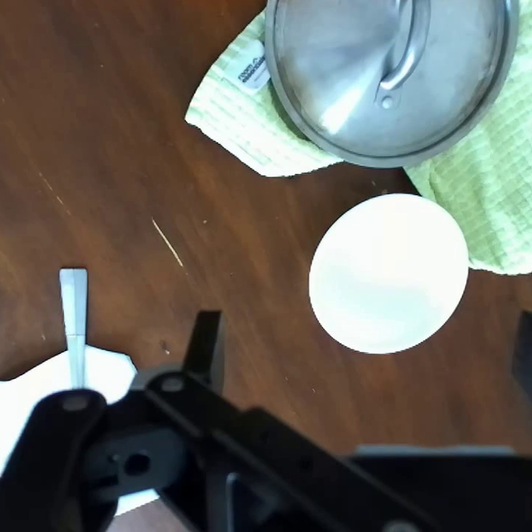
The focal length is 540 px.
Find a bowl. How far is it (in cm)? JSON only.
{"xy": [389, 274], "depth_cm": 47.0}
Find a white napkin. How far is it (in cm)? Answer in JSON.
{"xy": [15, 402], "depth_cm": 44.1}
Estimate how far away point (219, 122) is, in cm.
40.0
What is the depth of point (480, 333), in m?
0.512
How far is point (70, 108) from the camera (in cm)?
38.6
